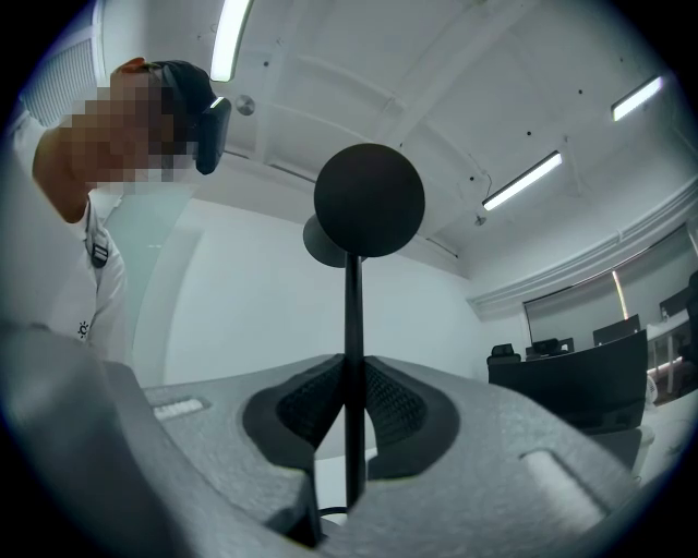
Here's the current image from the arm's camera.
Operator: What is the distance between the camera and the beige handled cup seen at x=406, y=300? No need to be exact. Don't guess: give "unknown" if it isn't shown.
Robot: unknown
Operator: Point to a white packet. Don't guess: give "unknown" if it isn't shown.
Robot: unknown
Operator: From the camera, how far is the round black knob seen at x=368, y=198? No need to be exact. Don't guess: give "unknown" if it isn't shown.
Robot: The round black knob seen at x=368, y=198 sits 0.1 m from the camera.
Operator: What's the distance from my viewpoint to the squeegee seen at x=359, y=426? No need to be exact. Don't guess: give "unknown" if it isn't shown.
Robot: unknown
